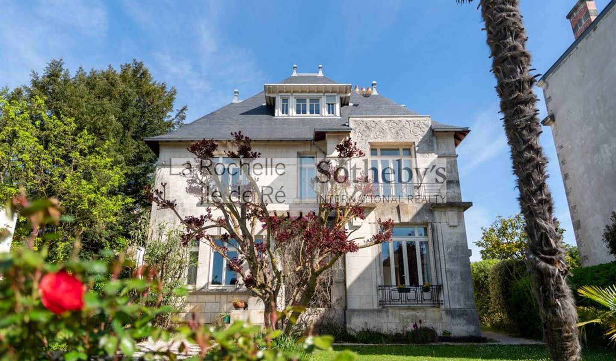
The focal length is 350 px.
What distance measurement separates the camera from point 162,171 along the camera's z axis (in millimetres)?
14242

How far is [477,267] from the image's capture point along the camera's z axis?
16.7 m

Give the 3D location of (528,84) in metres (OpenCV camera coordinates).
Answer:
(3.80, -1.65, 6.10)

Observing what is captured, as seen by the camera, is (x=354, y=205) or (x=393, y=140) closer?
(x=354, y=205)

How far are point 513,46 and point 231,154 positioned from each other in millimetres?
5590

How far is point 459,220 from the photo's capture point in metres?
12.5

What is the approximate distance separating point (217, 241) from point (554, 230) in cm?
1088

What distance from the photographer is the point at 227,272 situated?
13.2 metres

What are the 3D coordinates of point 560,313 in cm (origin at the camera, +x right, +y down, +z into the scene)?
(366, 193, 514)

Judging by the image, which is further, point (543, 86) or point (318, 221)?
point (543, 86)

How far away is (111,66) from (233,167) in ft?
50.9

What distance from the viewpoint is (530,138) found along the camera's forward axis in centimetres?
581

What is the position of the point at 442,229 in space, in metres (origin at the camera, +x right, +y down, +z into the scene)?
(4.72, 1.73, 12.44)

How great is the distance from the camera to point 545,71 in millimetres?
18281

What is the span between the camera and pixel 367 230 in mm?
12383

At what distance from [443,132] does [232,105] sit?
10.3m

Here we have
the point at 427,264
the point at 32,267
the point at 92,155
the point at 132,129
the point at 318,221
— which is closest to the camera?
the point at 32,267

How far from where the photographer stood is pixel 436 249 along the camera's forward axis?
12297mm

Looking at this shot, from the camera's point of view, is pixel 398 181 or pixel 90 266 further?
pixel 398 181

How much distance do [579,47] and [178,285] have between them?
756 inches

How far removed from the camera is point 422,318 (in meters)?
11.4

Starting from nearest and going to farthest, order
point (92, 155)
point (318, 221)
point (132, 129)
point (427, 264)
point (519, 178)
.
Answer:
1. point (519, 178)
2. point (318, 221)
3. point (427, 264)
4. point (92, 155)
5. point (132, 129)

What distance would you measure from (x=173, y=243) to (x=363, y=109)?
1025cm
